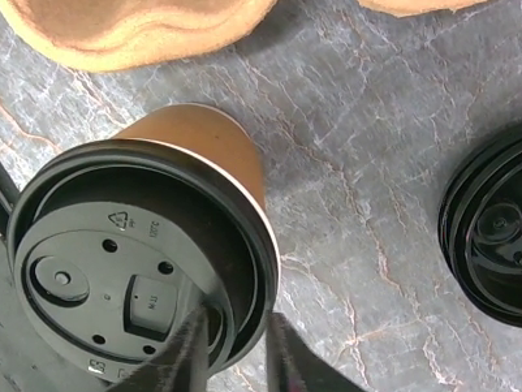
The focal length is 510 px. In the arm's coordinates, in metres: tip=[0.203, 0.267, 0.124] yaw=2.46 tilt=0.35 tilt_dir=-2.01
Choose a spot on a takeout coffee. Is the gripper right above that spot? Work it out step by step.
Takeout coffee: at (141, 266)
Going straight down, the gripper lands at: (236, 320)
Error right in the image ≈ -0.028 m
Error up in the image ≈ 0.016 m
Image right, in the arm's axes = (cos(yaw), sin(yaw)) = (cos(2.46), sin(2.46)) = (-0.777, 0.630)
Image up, in the arm's axes = (-sin(yaw), cos(yaw)) = (-0.630, -0.777)
Move = error right × image right + error up × image up = -0.028 × (-0.777, 0.630) + 0.016 × (-0.630, -0.777) = (0.012, -0.030) m
Target = tip + move = (0.203, 0.267) + (0.012, -0.030) = (0.215, 0.237) m
Length of the move = √(0.012² + (-0.030)²) = 0.032 m
Lined up (within 0.02 m)? 0.032 ≥ 0.02, so no
